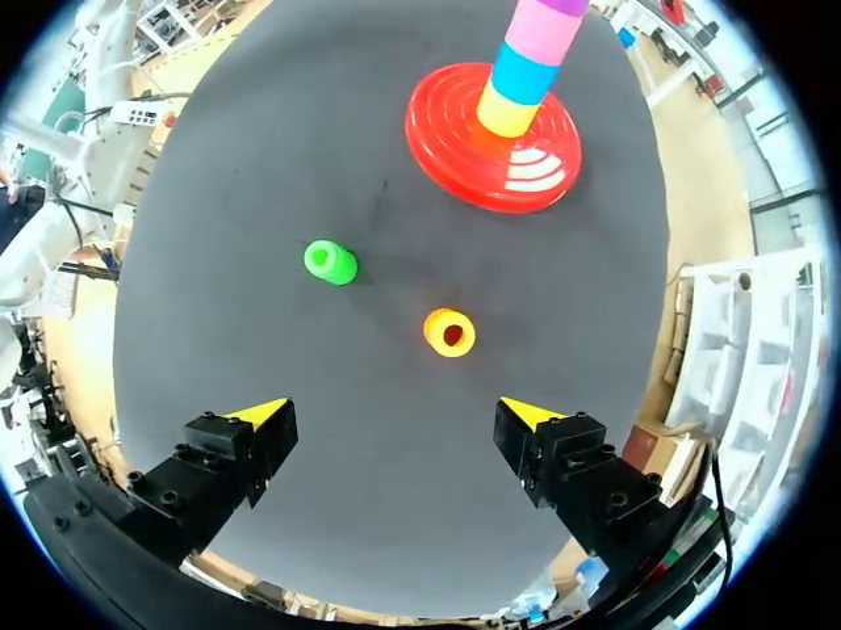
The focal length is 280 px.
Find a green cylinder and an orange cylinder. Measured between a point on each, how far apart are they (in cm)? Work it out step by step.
Green cylinder: pixel (329, 261), depth: about 16.8 cm
Orange cylinder: pixel (448, 328), depth: about 17.0 cm
Offset across the image: about 8.5 cm
Depth offset = 17.0 - 16.8 = 0.2 cm
Distance = sqrt(offset across the image^2 + depth offset^2) = sqrt(8.5^2 + 0.2^2) = 8.5 cm
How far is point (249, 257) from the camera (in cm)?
23.0
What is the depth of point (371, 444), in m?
0.223
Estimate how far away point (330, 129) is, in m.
0.224
